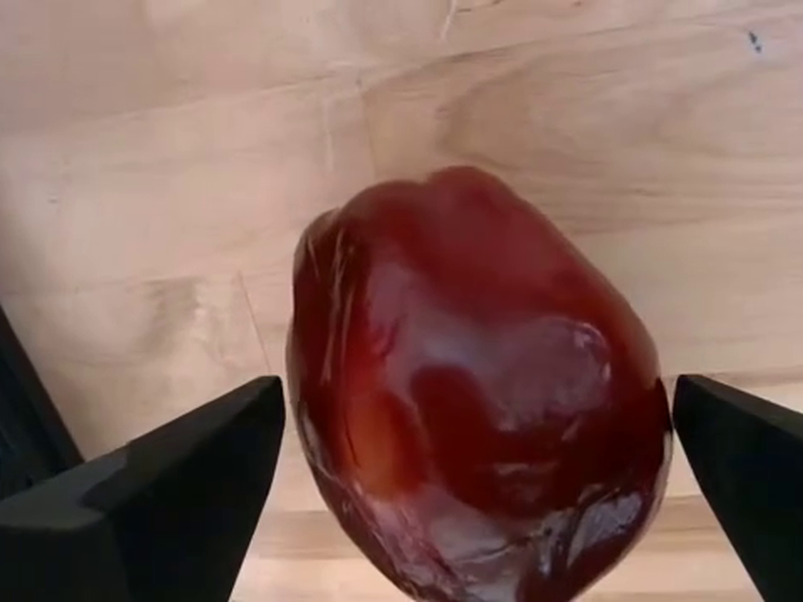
From the end effector fingertips to the dark red apple at pixel (479, 385) it is 1 inch.
